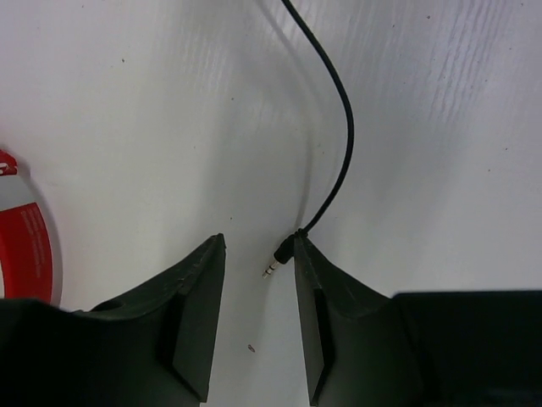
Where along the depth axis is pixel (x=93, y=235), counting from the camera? Roughly 0.173 m
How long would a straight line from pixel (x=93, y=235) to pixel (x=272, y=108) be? Roughly 0.113 m
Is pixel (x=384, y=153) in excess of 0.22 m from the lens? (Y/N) N
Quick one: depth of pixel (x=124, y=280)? Roughly 0.178 m
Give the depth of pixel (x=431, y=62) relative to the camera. Roughly 0.155 m
